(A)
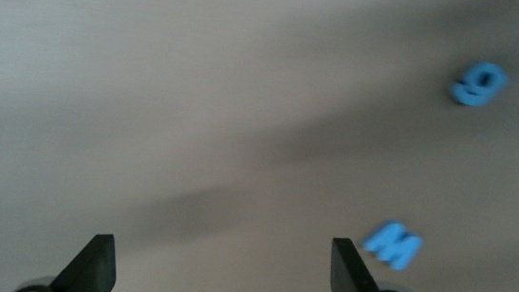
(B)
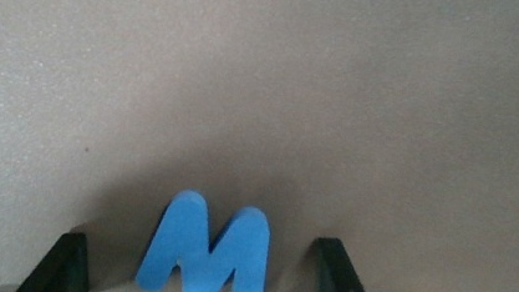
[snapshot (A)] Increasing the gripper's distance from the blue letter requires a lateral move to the left.
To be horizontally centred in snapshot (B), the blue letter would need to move right.
